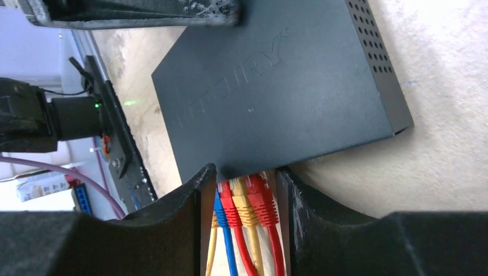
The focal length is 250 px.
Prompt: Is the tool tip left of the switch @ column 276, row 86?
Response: yes

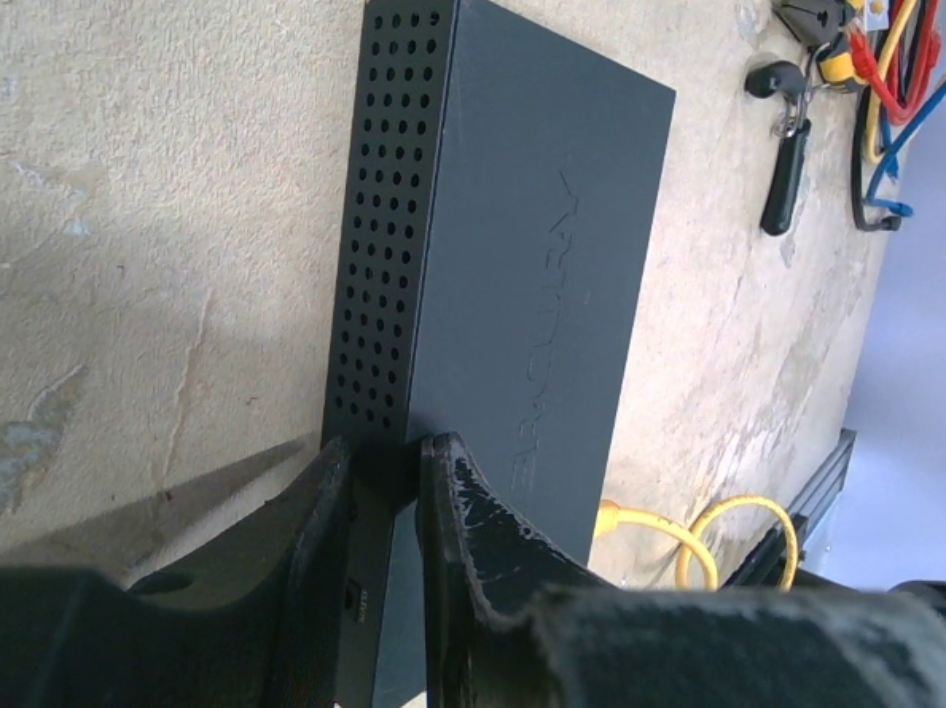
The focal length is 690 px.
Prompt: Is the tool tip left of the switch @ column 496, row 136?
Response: yes

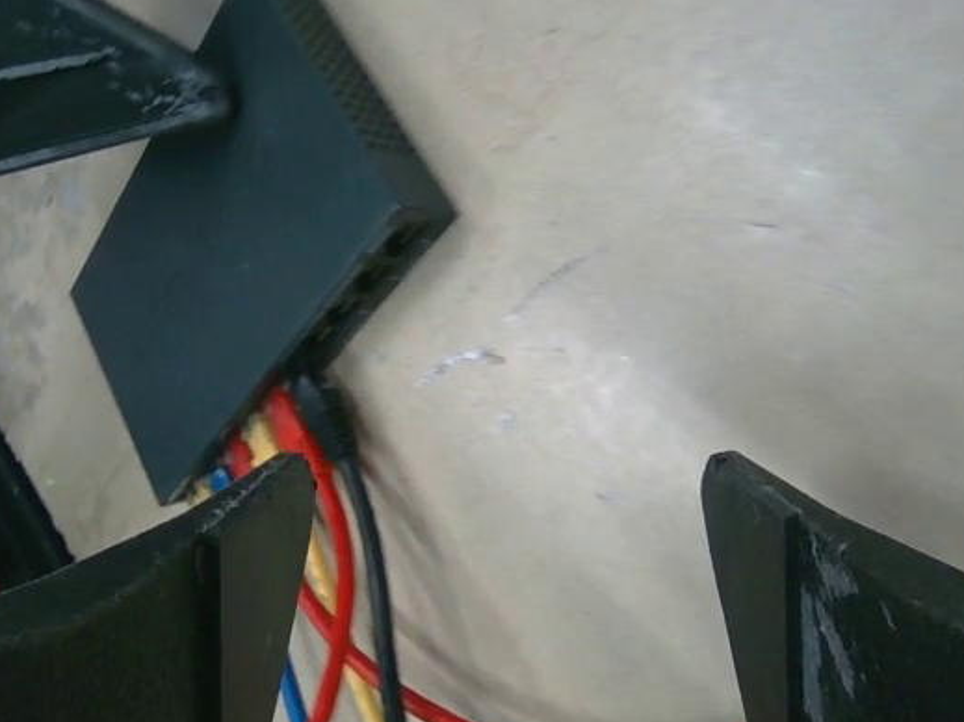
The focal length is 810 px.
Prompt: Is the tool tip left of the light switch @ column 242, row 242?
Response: no

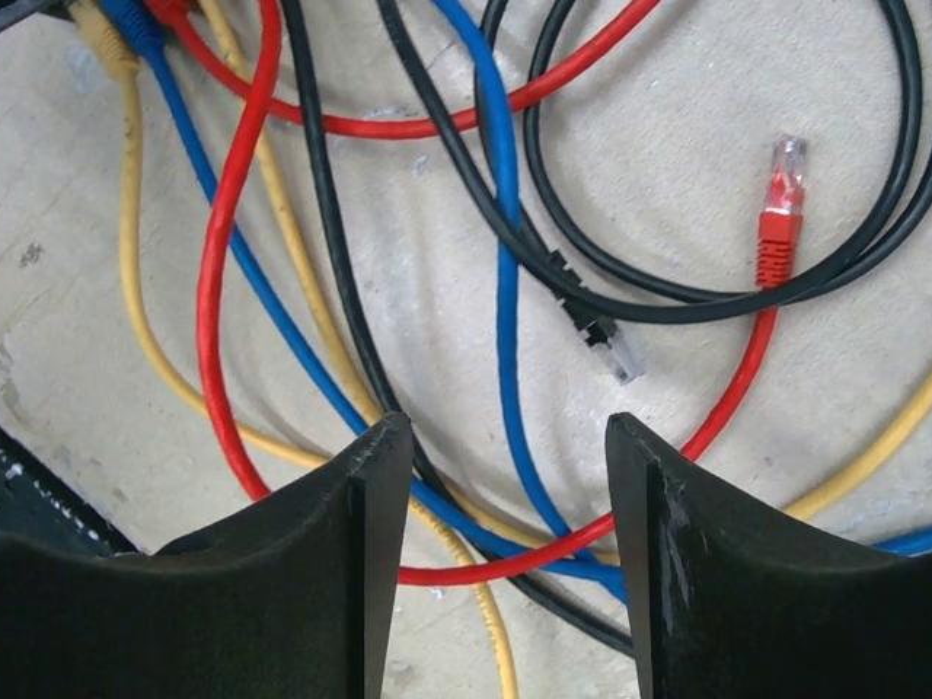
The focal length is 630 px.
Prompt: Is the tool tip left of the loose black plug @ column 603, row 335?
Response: yes

